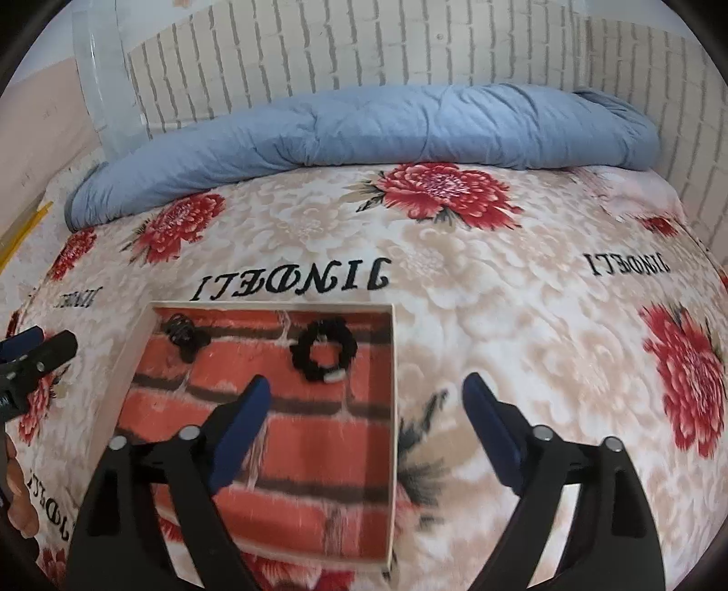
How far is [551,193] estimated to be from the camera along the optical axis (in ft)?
1.56

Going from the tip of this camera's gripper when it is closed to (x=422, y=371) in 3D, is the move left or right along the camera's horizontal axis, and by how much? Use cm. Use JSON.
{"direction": "right", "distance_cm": 5.4}

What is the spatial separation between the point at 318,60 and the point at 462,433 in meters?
1.05

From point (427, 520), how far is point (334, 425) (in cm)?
11.8

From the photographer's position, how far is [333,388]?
0.25 m

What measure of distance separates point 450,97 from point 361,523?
0.79 meters

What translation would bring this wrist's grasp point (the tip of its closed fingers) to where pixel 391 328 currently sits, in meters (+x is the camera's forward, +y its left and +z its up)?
(0.135, -0.024, 0.008)

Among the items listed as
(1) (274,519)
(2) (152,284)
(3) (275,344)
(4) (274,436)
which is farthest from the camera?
(2) (152,284)

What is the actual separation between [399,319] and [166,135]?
3.214 ft

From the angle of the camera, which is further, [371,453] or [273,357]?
[273,357]

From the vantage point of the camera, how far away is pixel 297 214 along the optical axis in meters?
0.46

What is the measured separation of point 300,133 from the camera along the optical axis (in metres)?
0.53

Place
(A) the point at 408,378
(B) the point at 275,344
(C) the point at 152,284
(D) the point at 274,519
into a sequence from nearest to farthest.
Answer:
(D) the point at 274,519 → (A) the point at 408,378 → (B) the point at 275,344 → (C) the point at 152,284

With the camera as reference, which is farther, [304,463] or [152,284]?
[152,284]

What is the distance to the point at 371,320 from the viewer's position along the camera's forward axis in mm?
291

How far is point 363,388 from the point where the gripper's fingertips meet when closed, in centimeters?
13.0

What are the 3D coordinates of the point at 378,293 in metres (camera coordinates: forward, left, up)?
(0.328, -0.016, 0.006)

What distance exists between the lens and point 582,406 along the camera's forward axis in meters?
0.20

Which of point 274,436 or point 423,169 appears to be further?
point 423,169

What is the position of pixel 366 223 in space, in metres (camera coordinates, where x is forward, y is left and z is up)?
(0.415, -0.001, 0.113)

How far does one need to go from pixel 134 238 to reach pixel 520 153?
934 mm

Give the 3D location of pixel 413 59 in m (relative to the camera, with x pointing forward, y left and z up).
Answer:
(0.678, -0.162, 0.806)

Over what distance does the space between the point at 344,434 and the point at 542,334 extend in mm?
227

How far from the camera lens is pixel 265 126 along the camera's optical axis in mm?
531

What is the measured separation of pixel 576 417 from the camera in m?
0.20

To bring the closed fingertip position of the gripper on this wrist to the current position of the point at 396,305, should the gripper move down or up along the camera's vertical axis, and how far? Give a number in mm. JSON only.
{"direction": "up", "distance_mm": 29}

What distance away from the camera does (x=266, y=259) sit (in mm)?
384
